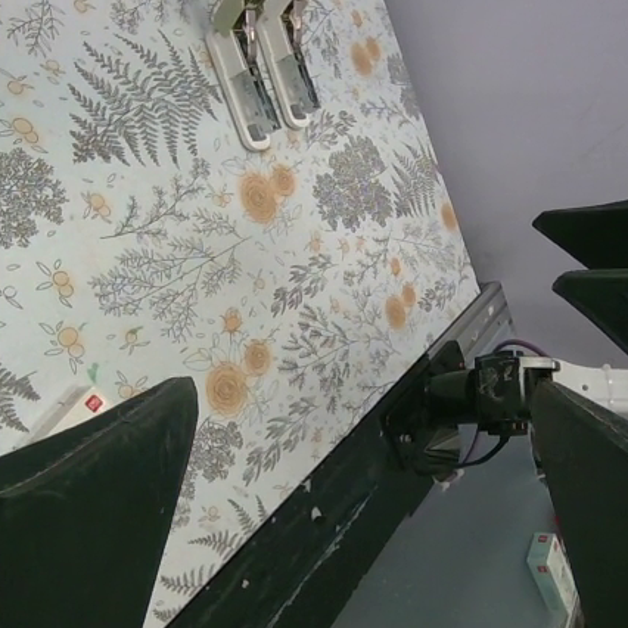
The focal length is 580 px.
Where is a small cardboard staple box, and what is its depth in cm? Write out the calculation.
Position in the image: (550, 569)
Endpoints: (537, 533), (566, 612)
Apparent span = sqrt((566 - 537)**2 + (612 - 533)**2) = 84 px
Physical span ~ 12.5 cm
Distance = focal length * physical span / apparent span = 580 * 12.5 / 84 = 86.3 cm
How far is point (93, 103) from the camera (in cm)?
39.3
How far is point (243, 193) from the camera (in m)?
0.495
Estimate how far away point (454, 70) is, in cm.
79.3
